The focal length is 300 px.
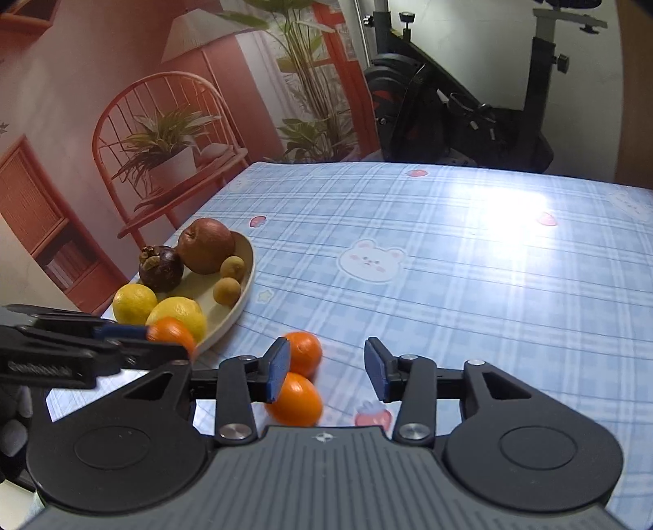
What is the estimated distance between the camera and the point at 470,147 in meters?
0.90

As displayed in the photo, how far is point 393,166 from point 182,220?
0.67 meters

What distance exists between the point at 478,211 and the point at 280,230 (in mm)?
230

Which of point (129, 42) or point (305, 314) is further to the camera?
point (129, 42)

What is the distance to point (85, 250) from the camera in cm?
68.2

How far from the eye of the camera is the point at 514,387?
0.222 ft

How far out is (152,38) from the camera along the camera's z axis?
532 mm

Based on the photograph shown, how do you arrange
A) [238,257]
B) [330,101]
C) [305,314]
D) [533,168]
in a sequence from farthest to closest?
1. [330,101]
2. [533,168]
3. [238,257]
4. [305,314]

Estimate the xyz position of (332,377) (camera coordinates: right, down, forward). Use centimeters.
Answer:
(0.6, 7.8, 21.2)

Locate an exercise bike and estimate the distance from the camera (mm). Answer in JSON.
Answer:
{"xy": [460, 110], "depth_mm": 632}

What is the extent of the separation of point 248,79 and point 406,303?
818mm

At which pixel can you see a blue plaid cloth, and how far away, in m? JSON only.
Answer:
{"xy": [448, 265], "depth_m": 0.250}

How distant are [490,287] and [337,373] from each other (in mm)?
137

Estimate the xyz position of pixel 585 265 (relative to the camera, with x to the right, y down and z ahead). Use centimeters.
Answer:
(22.7, -0.3, 19.2)

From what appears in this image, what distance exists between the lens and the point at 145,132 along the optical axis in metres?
0.66

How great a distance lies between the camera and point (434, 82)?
0.82 metres

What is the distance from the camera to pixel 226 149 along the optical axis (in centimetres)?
81.5

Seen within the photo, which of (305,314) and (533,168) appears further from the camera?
(533,168)

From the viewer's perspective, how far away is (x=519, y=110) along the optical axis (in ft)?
2.11
